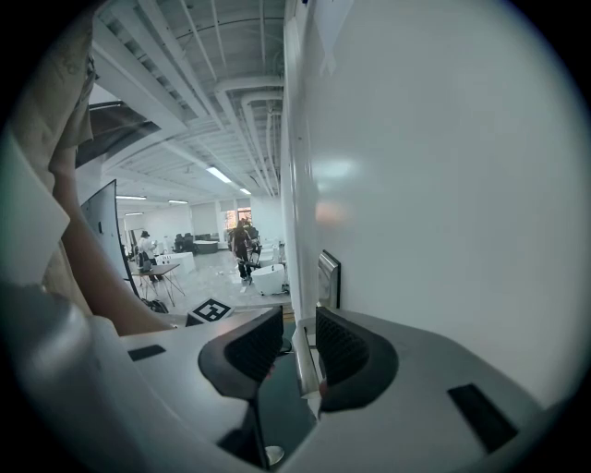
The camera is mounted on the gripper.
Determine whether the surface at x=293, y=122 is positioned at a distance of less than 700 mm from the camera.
Yes
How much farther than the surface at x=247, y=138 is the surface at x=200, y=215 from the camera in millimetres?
2378
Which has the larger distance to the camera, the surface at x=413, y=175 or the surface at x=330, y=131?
surface at x=330, y=131
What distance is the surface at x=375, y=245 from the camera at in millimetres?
105
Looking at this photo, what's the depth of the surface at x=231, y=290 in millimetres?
2771
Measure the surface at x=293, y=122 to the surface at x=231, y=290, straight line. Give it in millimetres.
3184
